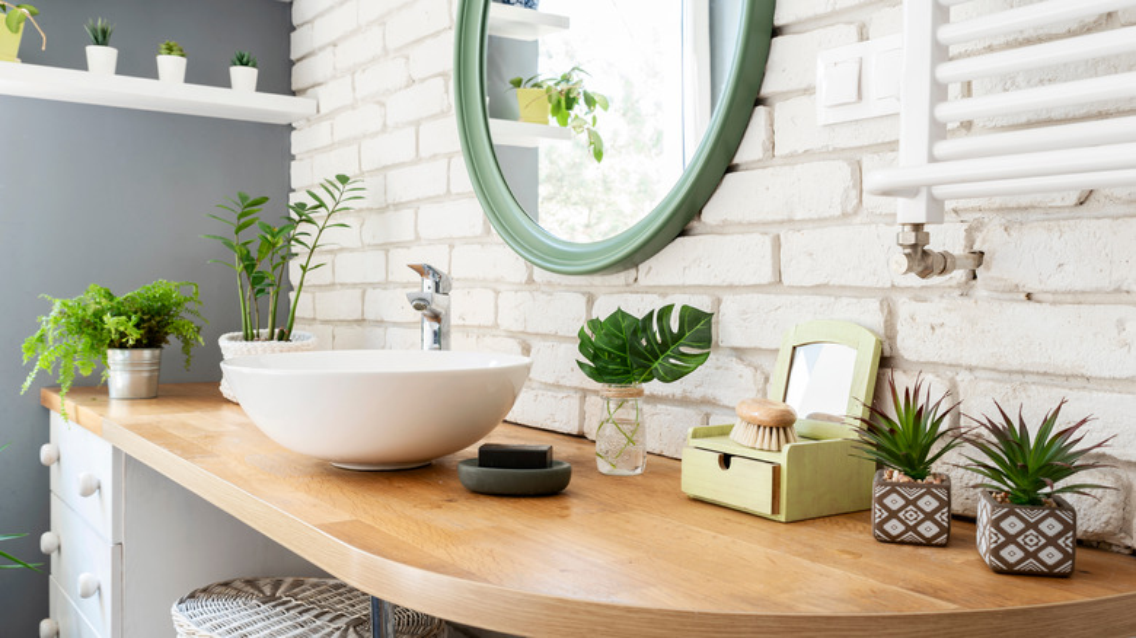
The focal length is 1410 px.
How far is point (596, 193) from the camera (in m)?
1.959
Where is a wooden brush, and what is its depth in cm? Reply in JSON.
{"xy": [763, 424], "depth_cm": 152.0}
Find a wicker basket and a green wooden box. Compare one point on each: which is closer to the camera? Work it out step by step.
Wicker basket: pixel (259, 347), depth ~ 243.0 cm
Green wooden box: pixel (803, 461), depth ~ 149.5 cm
Compare the depths: 149.5 < 243.0
Closer to the camera: green wooden box
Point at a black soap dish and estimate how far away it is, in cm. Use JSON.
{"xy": [514, 479], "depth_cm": 161.2}
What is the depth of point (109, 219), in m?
2.809
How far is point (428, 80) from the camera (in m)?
2.421
